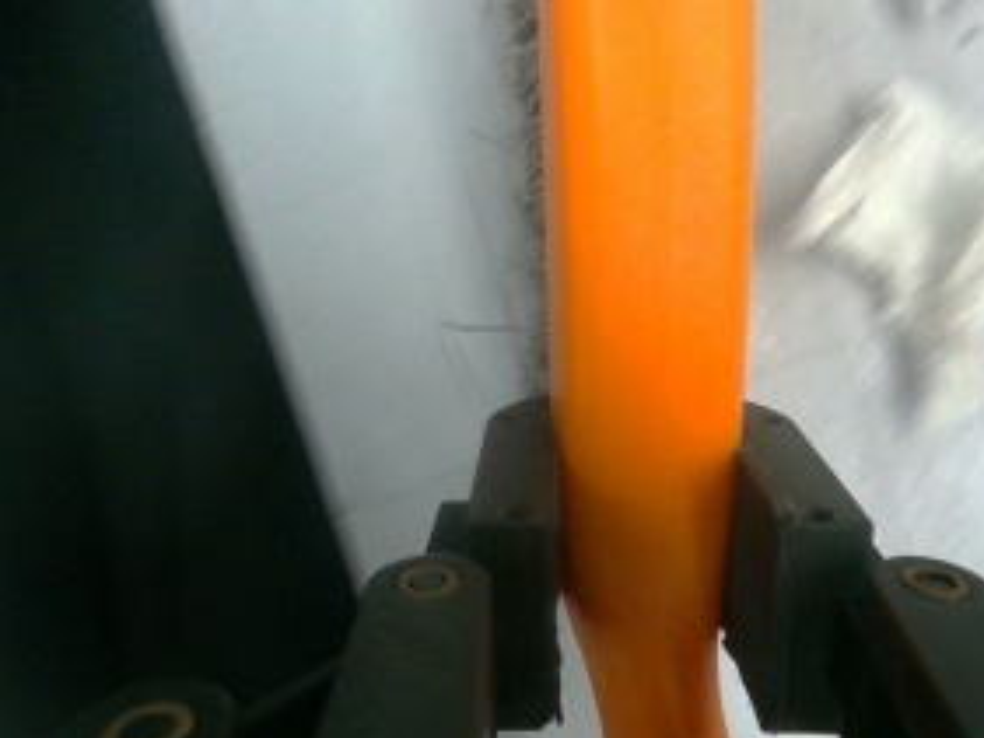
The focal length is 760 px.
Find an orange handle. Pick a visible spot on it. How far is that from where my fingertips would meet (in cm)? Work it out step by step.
Where the fingertips would meet: at (626, 463), depth: about 11.2 cm
Orange handle: at (646, 61), depth: about 7.9 cm
Ahead = object depth - fingertip depth = 7.9 - 11.2 = -3.3 cm
Right of the fingertips: about -0.1 cm
Down from the fingertips: about -4.4 cm
Distance = sqrt(ahead^2 + right^2 + down^2) = sqrt((-3.3)^2 + (-0.1)^2 + (-4.4)^2) = 5.5 cm
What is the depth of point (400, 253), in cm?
15.8
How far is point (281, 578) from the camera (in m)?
0.170
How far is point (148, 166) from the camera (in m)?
0.164
